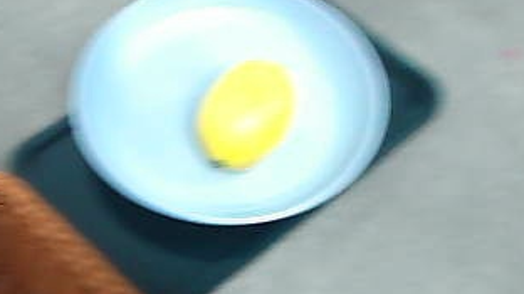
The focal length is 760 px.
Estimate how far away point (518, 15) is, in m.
0.55
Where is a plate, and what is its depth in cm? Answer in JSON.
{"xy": [146, 69], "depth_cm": 54.3}
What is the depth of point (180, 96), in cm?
53.0
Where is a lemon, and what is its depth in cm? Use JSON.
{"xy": [247, 110], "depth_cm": 46.1}
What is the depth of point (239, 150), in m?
0.47
